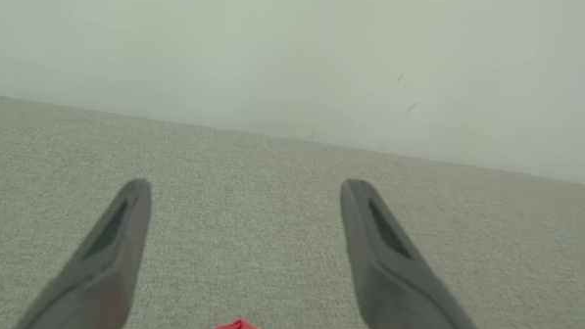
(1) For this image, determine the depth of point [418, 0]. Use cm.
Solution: Roughly 56.3 cm.
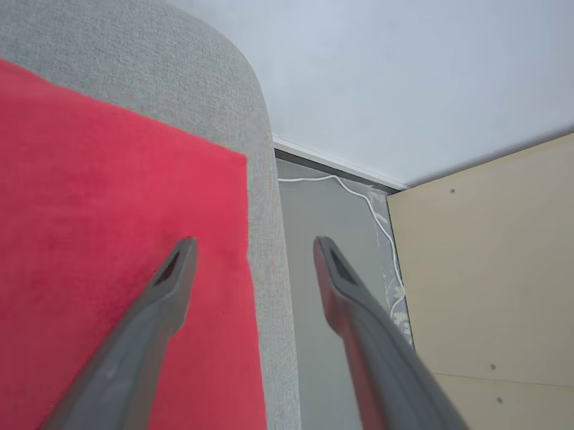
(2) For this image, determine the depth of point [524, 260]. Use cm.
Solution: Roughly 74.1 cm.
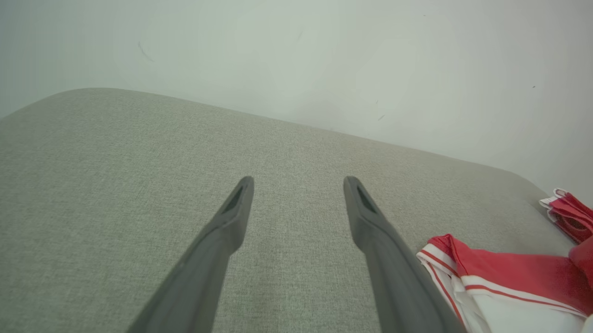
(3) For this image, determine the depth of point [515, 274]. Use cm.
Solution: Roughly 22.5 cm.
